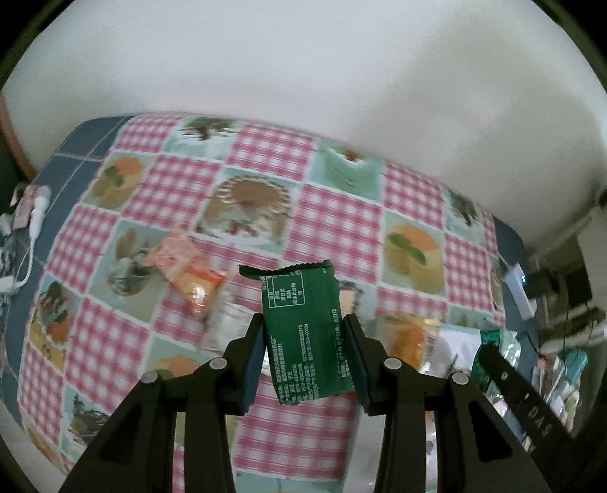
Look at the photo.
- more distant: the orange packet located at (190, 269) or the surface at (234, 361): The orange packet located at (190, 269).
- more distant: the dark green snack packet located at (305, 334) or the checked tablecloth located at (266, 159): The checked tablecloth.
- more distant: the surface at (379, 251) or the surface at (351, 451): The surface at (379, 251).
